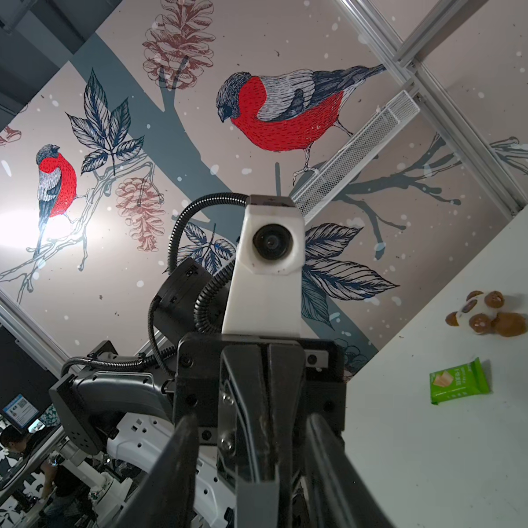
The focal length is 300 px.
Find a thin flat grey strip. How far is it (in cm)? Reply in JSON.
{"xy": [259, 503], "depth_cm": 8.7}
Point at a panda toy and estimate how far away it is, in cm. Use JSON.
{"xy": [486, 315], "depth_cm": 47.7}
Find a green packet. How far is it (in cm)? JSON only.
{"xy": [460, 382], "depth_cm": 44.2}
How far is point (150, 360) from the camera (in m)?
0.353
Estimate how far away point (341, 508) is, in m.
0.061
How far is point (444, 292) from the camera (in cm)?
64.0
